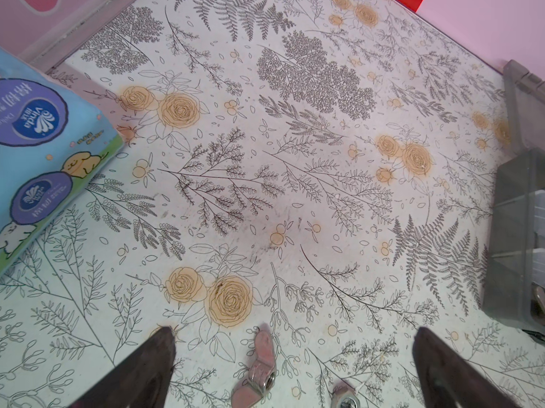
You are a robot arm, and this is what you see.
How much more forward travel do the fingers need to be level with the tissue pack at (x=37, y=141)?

10.0 centimeters.

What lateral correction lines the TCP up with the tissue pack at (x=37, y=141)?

16.6 centimeters to the left.

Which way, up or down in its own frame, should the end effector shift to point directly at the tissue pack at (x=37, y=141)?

Up.

